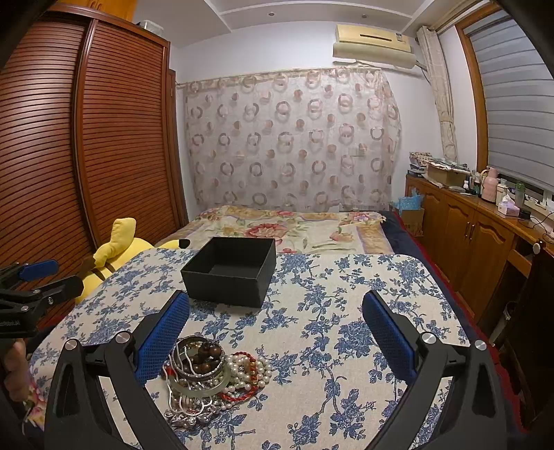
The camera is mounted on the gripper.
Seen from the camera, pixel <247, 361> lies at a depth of 8 in.
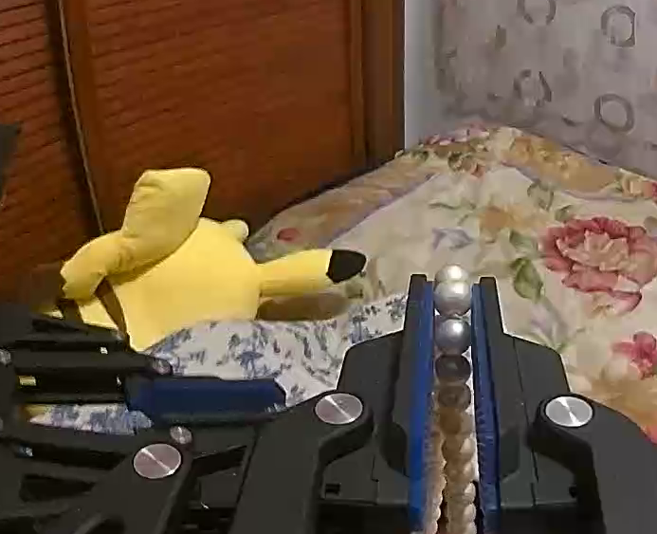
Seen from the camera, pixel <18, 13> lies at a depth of 30 in.
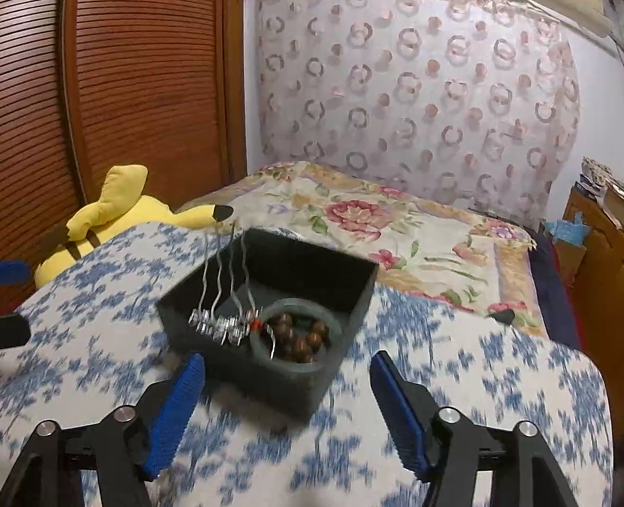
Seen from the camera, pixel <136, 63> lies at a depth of 27 in.
